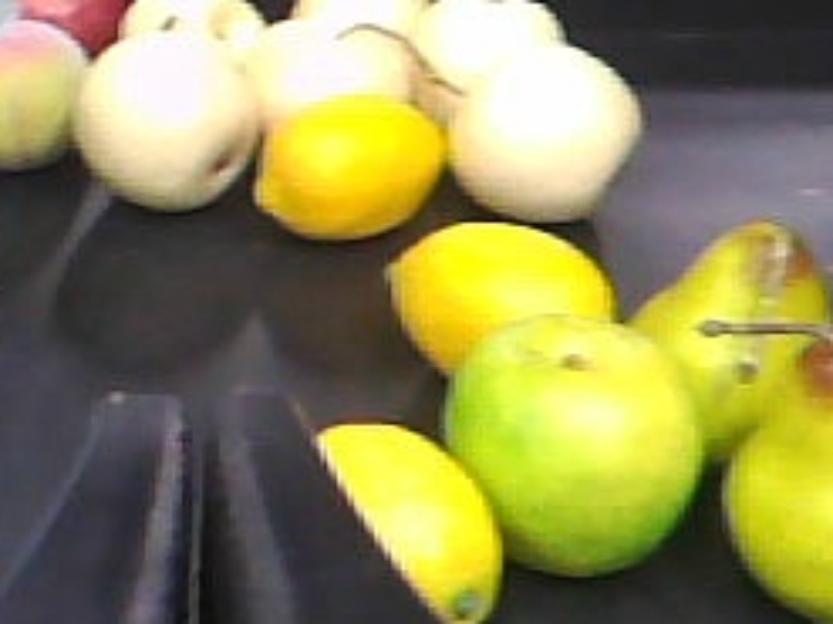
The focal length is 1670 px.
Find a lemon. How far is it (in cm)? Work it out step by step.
Location: (419, 507)
Opposite edges: (366, 423), (491, 611)
Apparent span = sqrt((491 - 366)^2 + (611 - 423)^2) = 226 px
Actual span ≈ 6.9 cm
Depth = focal length * actual span / apparent span = 1670 * 6.9 / 226 = 51.0 cm
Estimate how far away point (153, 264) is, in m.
0.74
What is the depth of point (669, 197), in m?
0.79
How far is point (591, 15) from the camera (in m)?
0.98
